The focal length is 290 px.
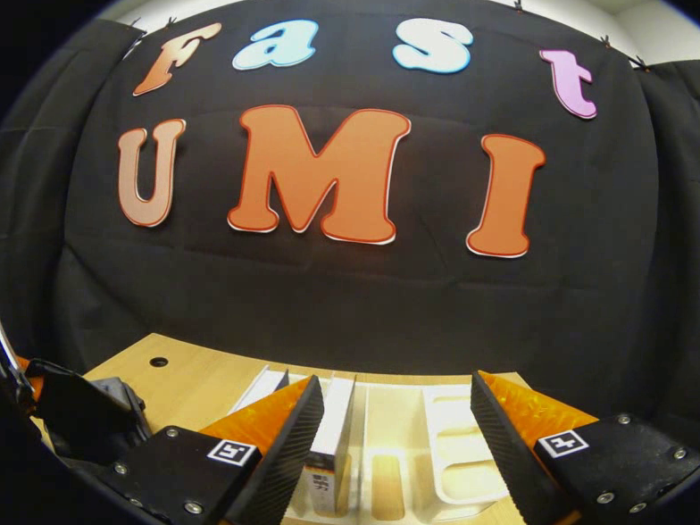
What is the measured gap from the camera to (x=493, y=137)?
1.635 ft

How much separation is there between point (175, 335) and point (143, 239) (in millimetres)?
333

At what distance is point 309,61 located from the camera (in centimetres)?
50.2

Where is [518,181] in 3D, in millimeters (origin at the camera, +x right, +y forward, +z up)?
(358, 518, 200)

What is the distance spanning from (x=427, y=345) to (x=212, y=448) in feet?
2.118

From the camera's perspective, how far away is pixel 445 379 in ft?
2.137

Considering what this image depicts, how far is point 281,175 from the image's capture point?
1.851ft

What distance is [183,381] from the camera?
1.866ft

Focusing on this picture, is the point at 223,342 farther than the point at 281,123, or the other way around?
the point at 223,342

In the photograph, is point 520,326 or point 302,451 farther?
point 520,326

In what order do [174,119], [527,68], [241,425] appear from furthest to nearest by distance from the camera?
1. [174,119]
2. [527,68]
3. [241,425]

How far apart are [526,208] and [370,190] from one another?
34.5 centimetres

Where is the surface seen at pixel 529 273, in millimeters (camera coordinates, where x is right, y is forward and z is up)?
(413, 572, -30)

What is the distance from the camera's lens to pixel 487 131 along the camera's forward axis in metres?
0.499

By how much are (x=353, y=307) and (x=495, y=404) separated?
0.544m

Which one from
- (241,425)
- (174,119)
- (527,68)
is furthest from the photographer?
(174,119)

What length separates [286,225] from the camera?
1.961 feet

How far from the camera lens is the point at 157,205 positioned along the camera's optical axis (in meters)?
0.616

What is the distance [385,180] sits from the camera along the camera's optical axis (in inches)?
21.47

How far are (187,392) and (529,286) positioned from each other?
86.3 cm

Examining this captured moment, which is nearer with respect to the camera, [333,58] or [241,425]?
[241,425]

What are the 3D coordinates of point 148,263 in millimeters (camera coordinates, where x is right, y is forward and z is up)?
(-584, 676, -5)

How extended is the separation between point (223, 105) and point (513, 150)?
0.680m
